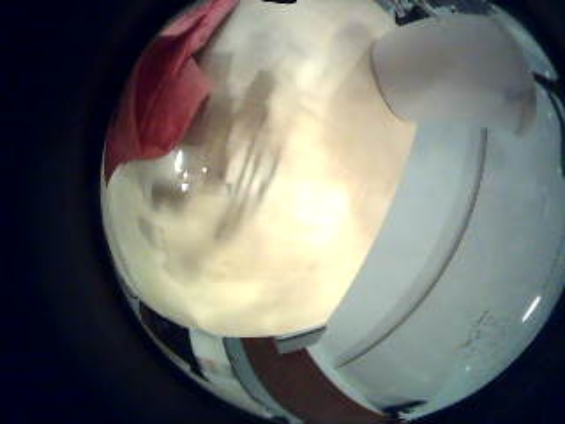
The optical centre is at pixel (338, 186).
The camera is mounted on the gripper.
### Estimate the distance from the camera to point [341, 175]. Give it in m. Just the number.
0.171

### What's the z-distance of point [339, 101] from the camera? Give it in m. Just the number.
0.140

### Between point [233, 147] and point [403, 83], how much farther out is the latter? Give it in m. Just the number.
0.034

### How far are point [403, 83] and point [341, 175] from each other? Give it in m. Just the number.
0.146

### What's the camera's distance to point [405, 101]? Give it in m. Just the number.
0.153

